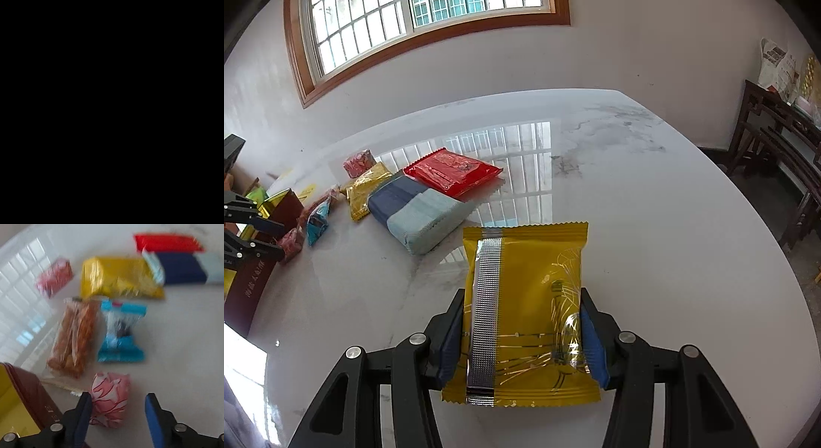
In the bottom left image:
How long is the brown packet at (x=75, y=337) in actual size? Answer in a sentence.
The actual length of the brown packet at (x=75, y=337) is close to 7.8 cm.

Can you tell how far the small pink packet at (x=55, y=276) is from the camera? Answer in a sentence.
The camera's distance to the small pink packet at (x=55, y=276) comes out to 17.1 cm.

